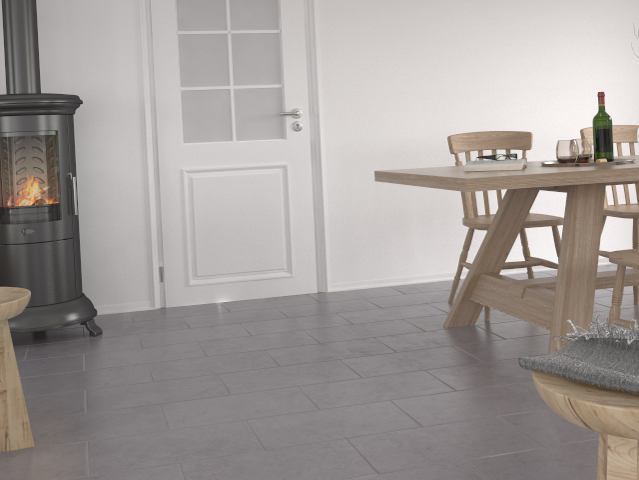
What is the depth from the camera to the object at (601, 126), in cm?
377.1
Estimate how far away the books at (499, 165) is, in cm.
366.8
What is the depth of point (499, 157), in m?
3.65
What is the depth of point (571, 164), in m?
3.76
